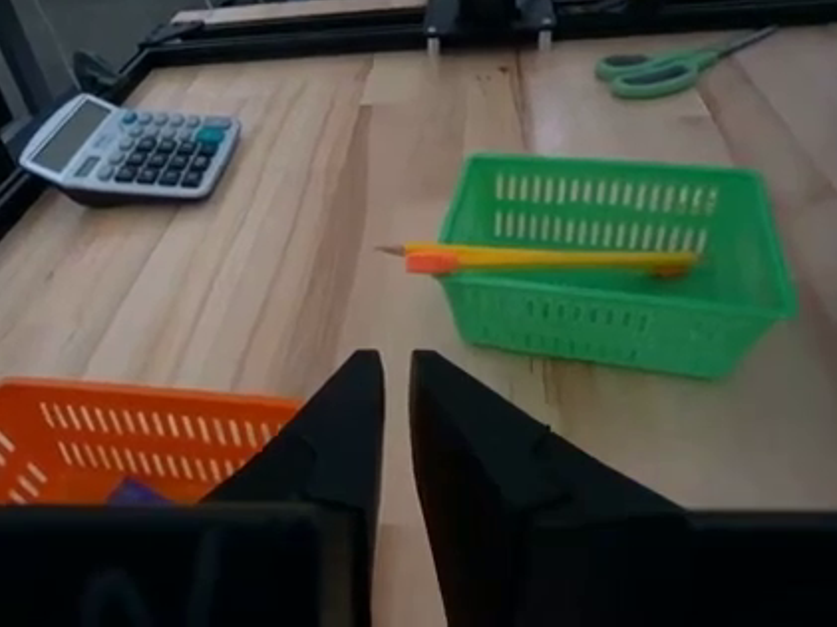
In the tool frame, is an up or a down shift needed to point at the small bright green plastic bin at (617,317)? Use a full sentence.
In the gripper frame, pointing straight at the small bright green plastic bin at (617,317) requires the gripper to move down.
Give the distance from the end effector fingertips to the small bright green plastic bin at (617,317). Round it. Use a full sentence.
The gap from the gripper tips to the small bright green plastic bin at (617,317) is around 20 cm.
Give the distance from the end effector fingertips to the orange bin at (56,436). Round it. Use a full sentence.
The gap from the gripper tips to the orange bin at (56,436) is around 24 cm.
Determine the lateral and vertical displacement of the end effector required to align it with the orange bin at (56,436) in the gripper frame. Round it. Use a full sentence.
To line the gripper up with the orange bin at (56,436) in its own frame, it should move 14 cm to the left and 11 cm down.
